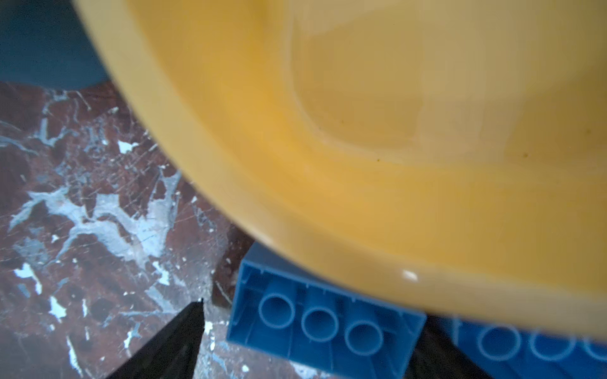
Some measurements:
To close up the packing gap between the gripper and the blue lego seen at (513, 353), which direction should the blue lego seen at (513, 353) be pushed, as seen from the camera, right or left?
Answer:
left
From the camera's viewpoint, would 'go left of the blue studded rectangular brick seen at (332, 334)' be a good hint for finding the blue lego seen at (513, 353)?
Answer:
no
